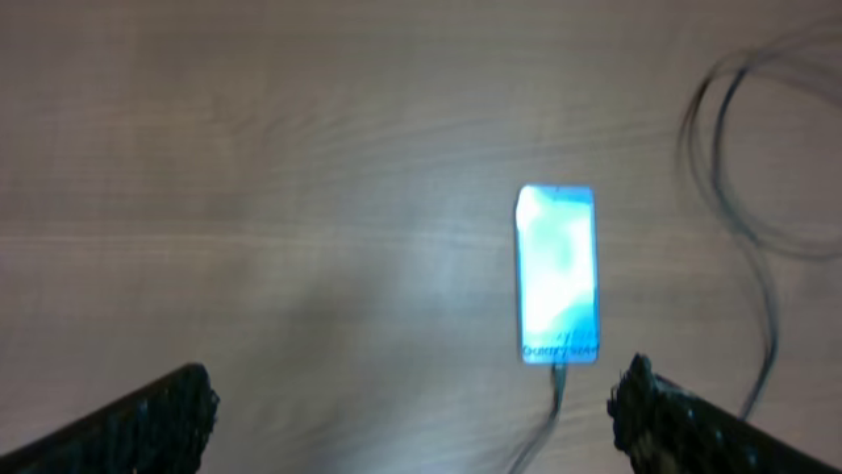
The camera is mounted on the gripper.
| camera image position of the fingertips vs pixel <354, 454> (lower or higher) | higher |
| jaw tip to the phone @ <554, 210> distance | 0.355m |
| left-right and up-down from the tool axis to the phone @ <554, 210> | 0.130m right, 0.088m down |
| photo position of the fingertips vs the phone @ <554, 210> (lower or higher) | lower |
